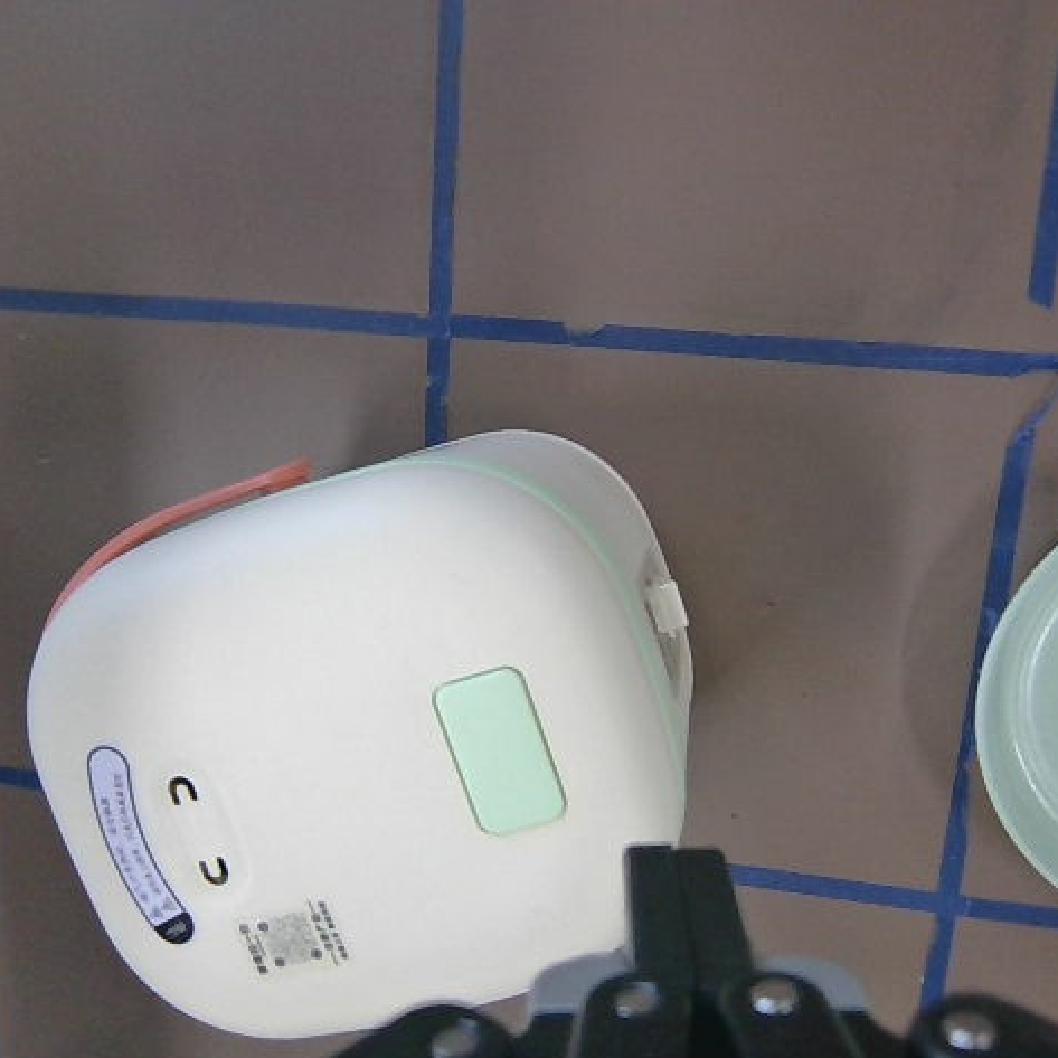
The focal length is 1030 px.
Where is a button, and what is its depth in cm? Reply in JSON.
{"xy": [486, 710], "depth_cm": 27.7}
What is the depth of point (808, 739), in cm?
45.8
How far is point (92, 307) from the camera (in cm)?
46.7
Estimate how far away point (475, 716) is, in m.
0.278
